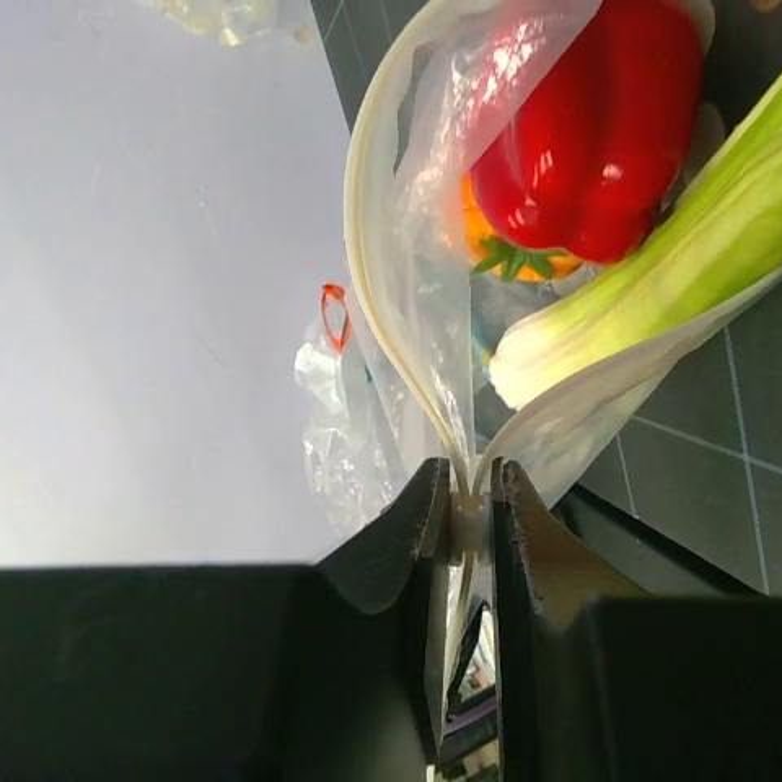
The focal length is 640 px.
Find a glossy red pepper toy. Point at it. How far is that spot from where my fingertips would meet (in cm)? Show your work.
Where the fingertips would meet: at (472, 467), depth: about 14.9 cm
Glossy red pepper toy: at (577, 175), depth: about 18.0 cm
Forward = object depth - fingertip depth = 18.0 - 14.9 = 3.1 cm
Right of the fingertips: about 2.9 cm
Down from the fingertips: about -7.9 cm
Straight-line distance = sqrt(forward^2 + right^2 + down^2) = sqrt(3.1^2 + 2.9^2 + (-7.9)^2) = 9.0 cm
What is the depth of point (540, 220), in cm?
19.3
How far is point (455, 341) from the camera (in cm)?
15.2
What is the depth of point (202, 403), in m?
0.736
